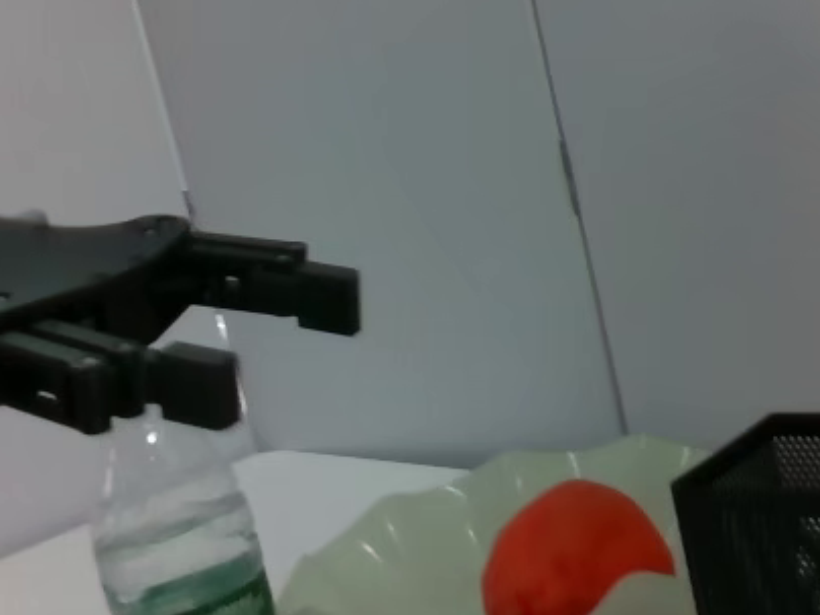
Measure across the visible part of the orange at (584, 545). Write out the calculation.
True span ≈ 7.7 cm
Edge pixels: (484, 599), (645, 513)
Span in pixels = sqrt((645 - 484)^2 + (599 - 513)^2) = 183 px
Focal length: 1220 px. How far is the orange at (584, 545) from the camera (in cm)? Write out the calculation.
Distance from the camera = focal length * true span / span in pixels = 1220 * 7.7 / 183 = 51.3 cm
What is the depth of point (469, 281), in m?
0.826
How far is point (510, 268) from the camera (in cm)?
79.6
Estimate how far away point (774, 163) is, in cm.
63.9
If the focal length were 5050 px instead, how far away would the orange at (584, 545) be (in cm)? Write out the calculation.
Distance from the camera = focal length * true span / span in pixels = 5050 * 7.7 / 183 = 212.5 cm
